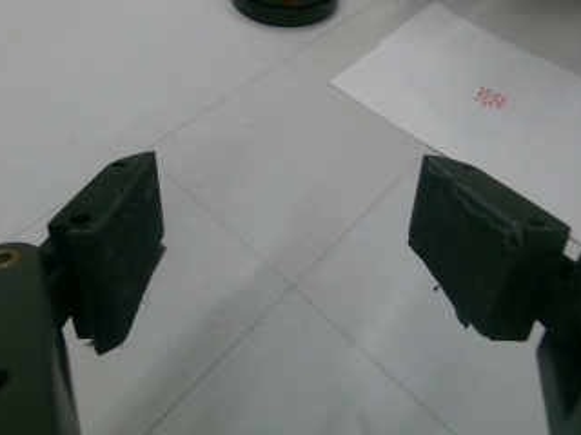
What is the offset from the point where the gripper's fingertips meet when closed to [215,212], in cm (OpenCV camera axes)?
(-2.8, 0.3, 5.5)

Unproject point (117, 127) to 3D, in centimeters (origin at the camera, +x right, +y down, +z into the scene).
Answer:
(-8.3, -4.3, 18.2)

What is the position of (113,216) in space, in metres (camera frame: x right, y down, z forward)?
(-0.035, 0.000, 0.075)

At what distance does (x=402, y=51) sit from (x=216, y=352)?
0.639 ft

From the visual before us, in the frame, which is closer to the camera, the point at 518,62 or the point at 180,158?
the point at 180,158

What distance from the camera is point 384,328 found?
144mm

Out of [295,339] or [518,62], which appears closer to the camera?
[295,339]

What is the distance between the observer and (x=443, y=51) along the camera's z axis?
0.772 ft

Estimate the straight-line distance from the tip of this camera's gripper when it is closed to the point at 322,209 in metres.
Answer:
0.064

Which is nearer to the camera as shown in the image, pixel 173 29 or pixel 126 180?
pixel 126 180

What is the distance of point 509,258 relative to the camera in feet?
0.238

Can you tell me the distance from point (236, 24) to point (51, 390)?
0.759 ft

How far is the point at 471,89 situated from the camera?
0.719 ft

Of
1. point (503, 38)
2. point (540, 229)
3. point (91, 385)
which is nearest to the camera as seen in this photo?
point (540, 229)

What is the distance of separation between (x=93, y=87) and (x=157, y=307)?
0.125 meters

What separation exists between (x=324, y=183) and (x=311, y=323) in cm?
6.3

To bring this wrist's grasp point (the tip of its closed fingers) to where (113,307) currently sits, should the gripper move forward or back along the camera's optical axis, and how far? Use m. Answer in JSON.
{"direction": "back", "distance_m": 0.034}

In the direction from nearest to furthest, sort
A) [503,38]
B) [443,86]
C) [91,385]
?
[91,385]
[443,86]
[503,38]

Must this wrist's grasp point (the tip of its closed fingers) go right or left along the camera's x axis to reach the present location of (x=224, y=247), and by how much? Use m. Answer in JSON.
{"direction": "left", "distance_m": 0.023}

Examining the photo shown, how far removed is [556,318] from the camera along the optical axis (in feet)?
0.229

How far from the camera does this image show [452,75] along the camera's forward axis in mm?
225

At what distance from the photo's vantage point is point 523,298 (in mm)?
76

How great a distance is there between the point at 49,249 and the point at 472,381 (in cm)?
13.6

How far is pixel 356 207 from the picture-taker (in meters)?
0.171

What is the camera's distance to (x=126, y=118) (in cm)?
18.6

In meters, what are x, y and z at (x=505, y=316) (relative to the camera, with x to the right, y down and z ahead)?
(0.041, 0.019, 0.077)

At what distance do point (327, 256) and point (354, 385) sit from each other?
48mm
